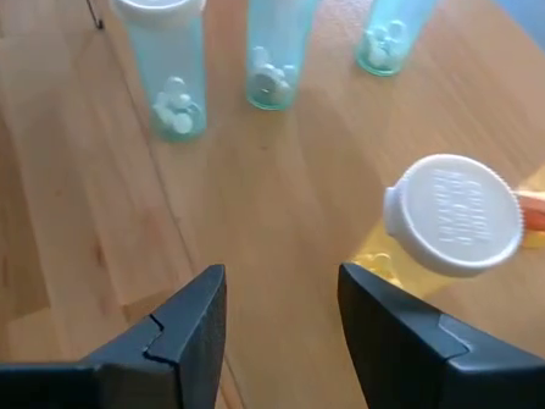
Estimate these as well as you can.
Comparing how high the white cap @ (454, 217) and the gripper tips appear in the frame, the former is higher.
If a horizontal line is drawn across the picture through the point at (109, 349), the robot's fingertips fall above it.
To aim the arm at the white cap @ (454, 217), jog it 31 mm to the right and 26 mm up.
